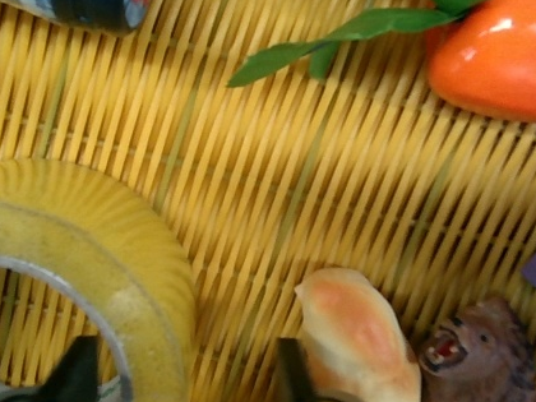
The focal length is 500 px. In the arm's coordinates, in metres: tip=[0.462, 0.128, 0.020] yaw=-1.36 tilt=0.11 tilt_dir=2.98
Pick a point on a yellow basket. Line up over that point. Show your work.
Yellow basket: pixel (289, 175)
Spot straight below the gripper: (190, 362)
Gap right in the picture ≈ 0.033 m
Gap up in the picture ≈ 0.059 m
Picture right, in the arm's axes = (cos(yaw), sin(yaw)) = (cos(-1.36), sin(-1.36)) = (0.209, -0.978)
Picture up, in the arm's axes = (-sin(yaw), cos(yaw)) = (0.978, 0.209)
Move = gap right × picture right + gap up × picture up = 0.033 × (0.209, -0.978) + 0.059 × (0.978, 0.209) = (0.065, -0.020) m
Goal = tip + move = (0.462, 0.128) + (0.065, -0.020) = (0.527, 0.108) m
Length of the move = √(0.065² + (-0.020)²) = 0.068 m
Lined up already (within 0.02 m)? 0.068 ≥ 0.02, so no
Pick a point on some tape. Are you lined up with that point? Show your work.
Tape: pixel (56, 222)
Spot straight below the gripper: (190, 362)
Gap right in the picture ≈ -0.031 m
Gap up in the picture ≈ 0.057 m
Picture right, in the arm's axes = (cos(yaw), sin(yaw)) = (cos(-1.36), sin(-1.36)) = (0.209, -0.978)
Picture up, in the arm's axes = (-sin(yaw), cos(yaw)) = (0.978, 0.209)
Move = gap right × picture right + gap up × picture up = -0.031 × (0.209, -0.978) + 0.057 × (0.978, 0.209) = (0.049, 0.042) m
Goal = tip + move = (0.462, 0.128) + (0.049, 0.042) = (0.511, 0.170) m
Length of the move = √(0.049² + 0.042²) = 0.065 m
Lined up (within 0.02 m)? 0.065 ≥ 0.02, so no
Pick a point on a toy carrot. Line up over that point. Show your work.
Toy carrot: pixel (527, 31)
Spot straight below the gripper: (190, 362)
Gap right in the picture ≈ 0.088 m
Gap up in the picture ≈ 0.103 m
Picture right, in the arm's axes = (cos(yaw), sin(yaw)) = (cos(-1.36), sin(-1.36)) = (0.209, -0.978)
Picture up, in the arm's axes = (-sin(yaw), cos(yaw)) = (0.978, 0.209)
Move = gap right × picture right + gap up × picture up = 0.088 × (0.209, -0.978) + 0.103 × (0.978, 0.209) = (0.119, -0.065) m
Goal = tip + move = (0.462, 0.128) + (0.119, -0.065) = (0.581, 0.063) m
Length of the move = √(0.119² + (-0.065)²) = 0.136 m
Lined up already (within 0.02 m)? 0.136 ≥ 0.02, so no
